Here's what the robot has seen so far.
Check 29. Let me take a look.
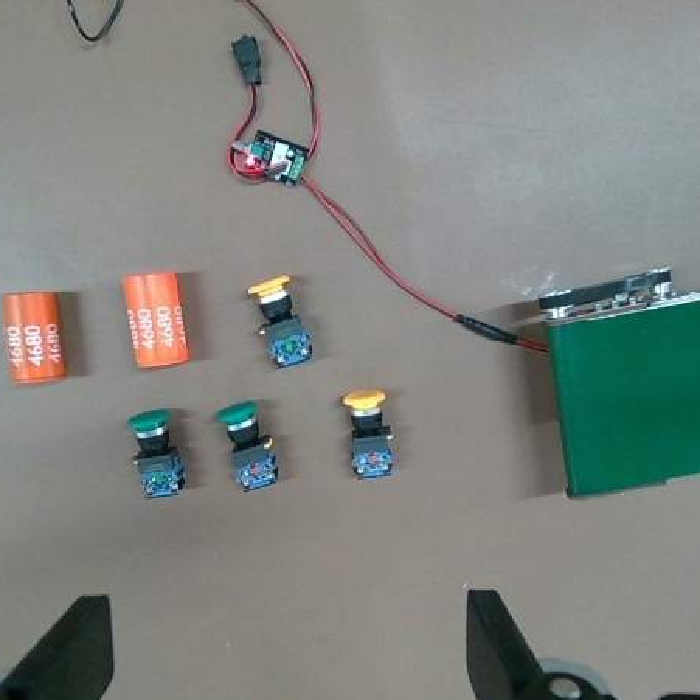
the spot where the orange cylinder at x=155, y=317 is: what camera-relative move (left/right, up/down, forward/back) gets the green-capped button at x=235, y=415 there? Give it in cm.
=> 6 cm to the left, 9 cm up and 3 cm back
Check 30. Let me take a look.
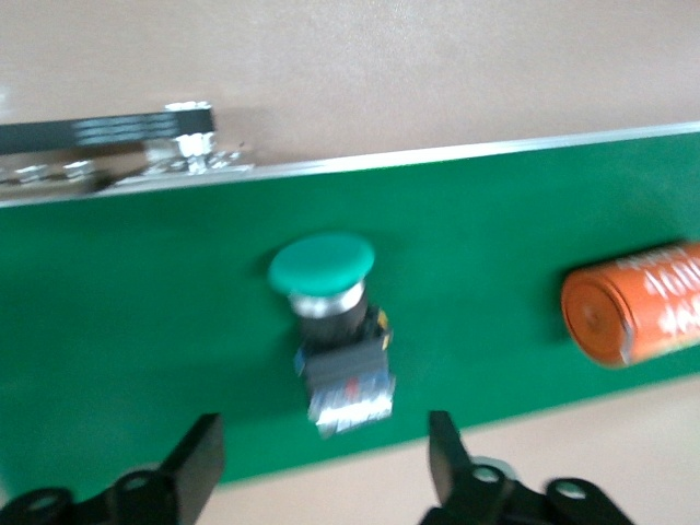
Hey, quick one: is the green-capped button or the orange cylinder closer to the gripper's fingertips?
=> the green-capped button
